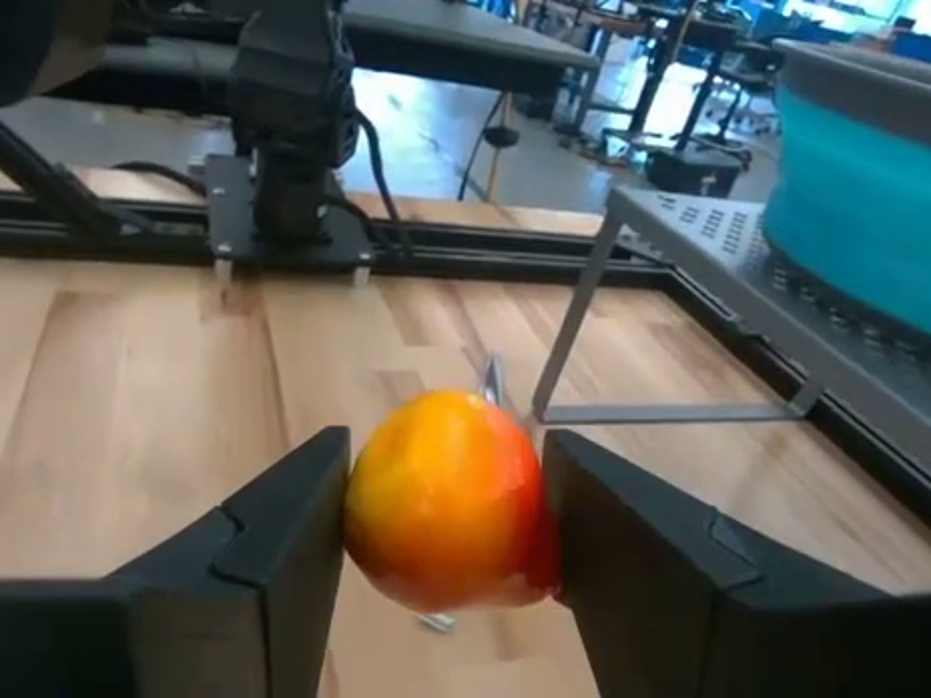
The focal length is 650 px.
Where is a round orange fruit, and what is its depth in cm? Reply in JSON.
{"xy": [450, 526], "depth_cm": 8.0}
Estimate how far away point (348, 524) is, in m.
0.09
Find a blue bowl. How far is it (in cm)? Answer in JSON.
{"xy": [905, 213], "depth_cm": 21.1}
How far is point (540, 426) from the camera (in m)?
0.41
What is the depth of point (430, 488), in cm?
8.1
